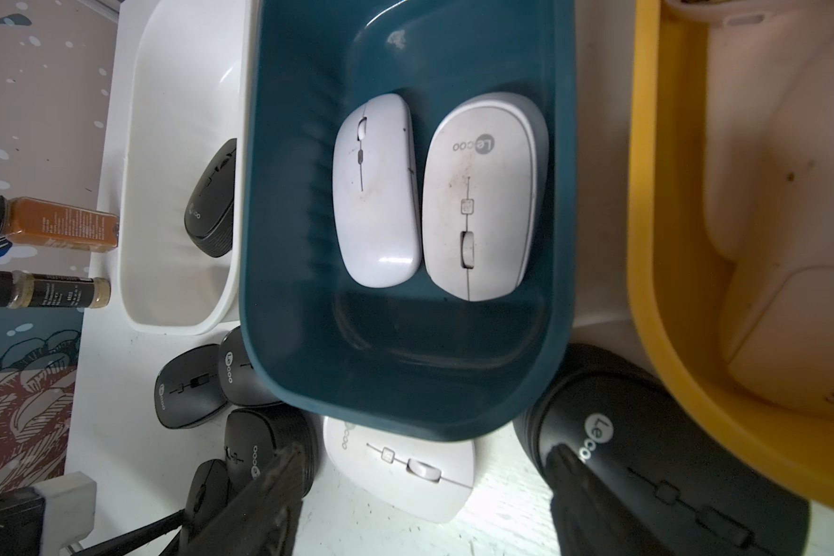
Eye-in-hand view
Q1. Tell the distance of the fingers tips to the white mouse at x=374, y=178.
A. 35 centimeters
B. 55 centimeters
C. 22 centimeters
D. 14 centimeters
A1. D

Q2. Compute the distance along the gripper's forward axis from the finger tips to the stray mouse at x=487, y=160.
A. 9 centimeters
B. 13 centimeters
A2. A

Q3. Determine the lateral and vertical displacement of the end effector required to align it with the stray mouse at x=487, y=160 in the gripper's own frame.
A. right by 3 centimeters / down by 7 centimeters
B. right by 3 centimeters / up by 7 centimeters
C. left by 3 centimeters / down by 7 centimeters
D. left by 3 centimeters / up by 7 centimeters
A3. B

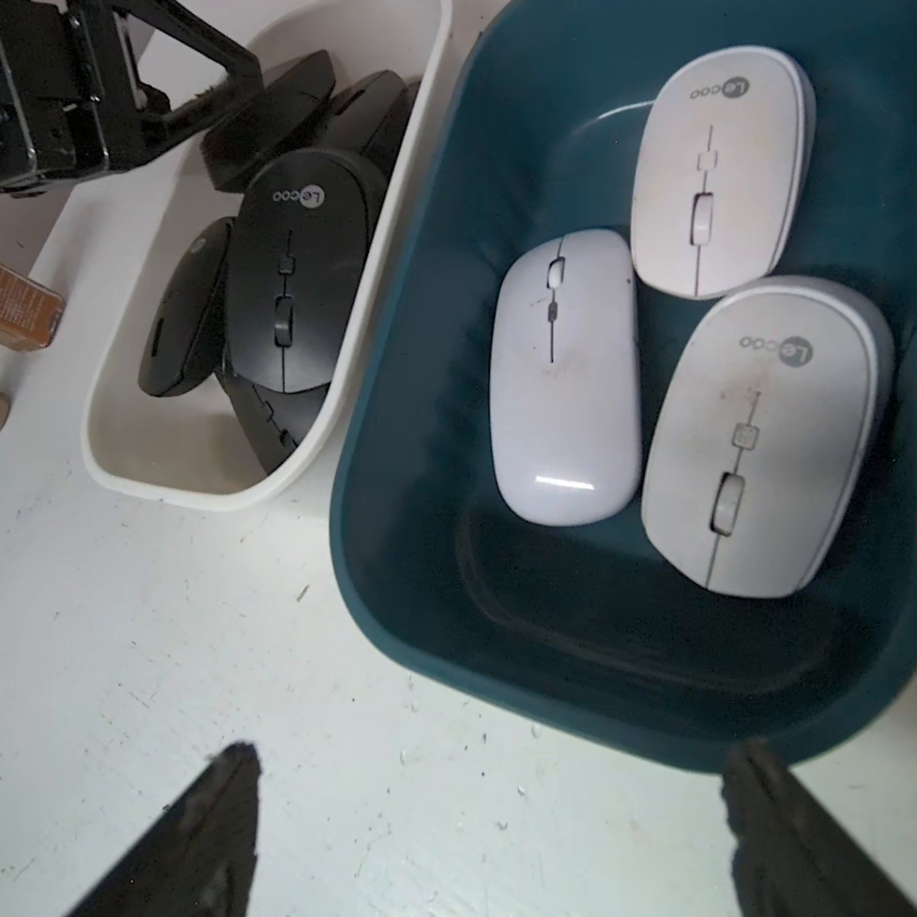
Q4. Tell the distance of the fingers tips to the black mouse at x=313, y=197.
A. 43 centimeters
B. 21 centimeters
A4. B

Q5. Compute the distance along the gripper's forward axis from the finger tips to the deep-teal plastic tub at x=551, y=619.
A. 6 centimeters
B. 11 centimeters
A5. B

